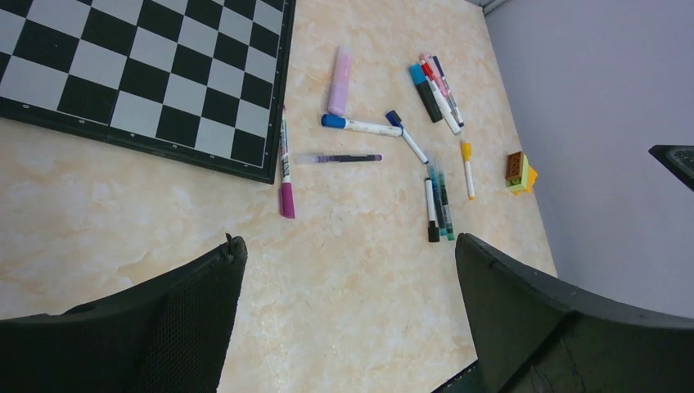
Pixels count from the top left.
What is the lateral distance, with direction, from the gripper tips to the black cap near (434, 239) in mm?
Centering the tool tip on the black cap near (434, 239) calls for a sideways translation of 127 millimetres to the right.
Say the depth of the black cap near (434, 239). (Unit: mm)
Looking through the camera, the black cap near (434, 239) is about 548 millimetres away.
